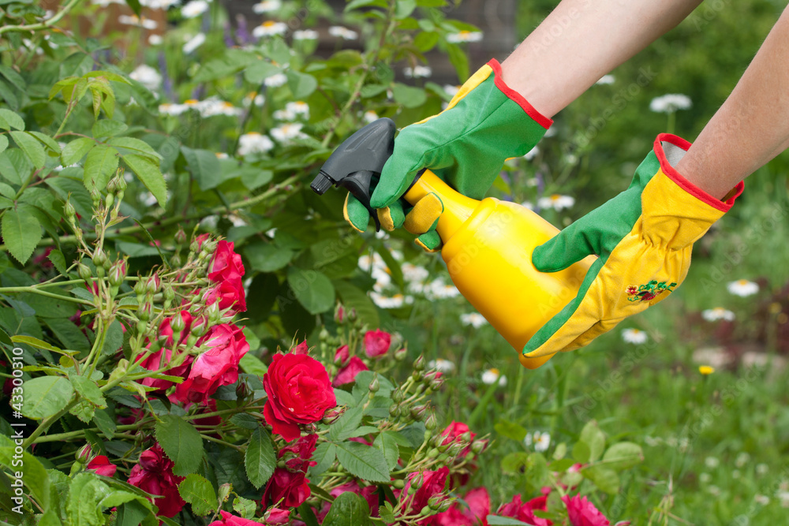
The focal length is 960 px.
* **viewer distance to the green leaf at (259, 458):** 0.717 meters
* **viewer distance to the red rose at (296, 393):** 0.709 meters
* **viewer distance to the yellow spray bottle:** 0.882 meters
* **viewer distance to the red trim on glove at (686, 181):** 0.814 meters
* **viewer distance to the green and yellow glove at (629, 250):** 0.832 meters
* **viewer distance to the black spray nozzle:** 0.872 meters
